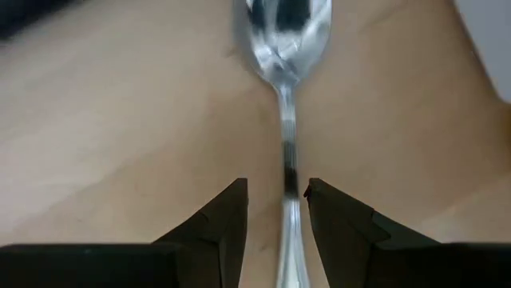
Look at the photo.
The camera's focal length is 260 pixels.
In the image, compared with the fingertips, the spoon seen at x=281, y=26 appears higher.
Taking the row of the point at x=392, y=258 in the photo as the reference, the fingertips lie above it.
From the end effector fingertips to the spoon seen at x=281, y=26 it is 6.8cm.
